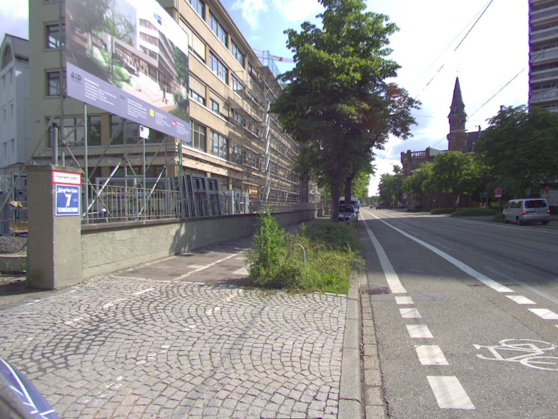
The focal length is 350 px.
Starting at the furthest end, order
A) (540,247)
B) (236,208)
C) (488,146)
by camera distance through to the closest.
(488,146)
(236,208)
(540,247)

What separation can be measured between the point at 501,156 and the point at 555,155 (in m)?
4.03

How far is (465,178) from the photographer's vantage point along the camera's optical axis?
5595 cm

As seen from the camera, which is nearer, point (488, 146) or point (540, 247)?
point (540, 247)

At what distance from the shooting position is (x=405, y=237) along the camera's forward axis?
1611 centimetres

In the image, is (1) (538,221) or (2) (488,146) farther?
(2) (488,146)

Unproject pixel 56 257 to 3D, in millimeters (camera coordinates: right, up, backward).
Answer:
(-3584, -743, -5786)

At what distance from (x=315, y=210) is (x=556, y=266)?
3447cm

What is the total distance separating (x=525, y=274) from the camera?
21.7ft

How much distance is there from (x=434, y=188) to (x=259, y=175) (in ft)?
107

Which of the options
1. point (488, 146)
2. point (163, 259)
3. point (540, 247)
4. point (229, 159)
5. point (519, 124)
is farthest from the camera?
point (229, 159)

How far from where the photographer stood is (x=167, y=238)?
9.19 metres

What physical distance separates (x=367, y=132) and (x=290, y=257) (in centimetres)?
849

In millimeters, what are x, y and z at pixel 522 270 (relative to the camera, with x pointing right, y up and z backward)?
(5114, -1241, -7074)

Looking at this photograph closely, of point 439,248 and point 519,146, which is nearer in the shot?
point 439,248

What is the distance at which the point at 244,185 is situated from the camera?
3910 centimetres

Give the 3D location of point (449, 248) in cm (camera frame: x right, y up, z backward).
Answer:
(545, -120, -1089)

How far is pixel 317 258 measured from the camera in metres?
7.93

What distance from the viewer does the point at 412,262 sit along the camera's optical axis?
28.7 feet

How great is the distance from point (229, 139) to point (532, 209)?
28.8m

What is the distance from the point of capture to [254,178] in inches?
1894

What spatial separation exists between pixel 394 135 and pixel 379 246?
52.5 feet

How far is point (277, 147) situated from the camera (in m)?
61.9
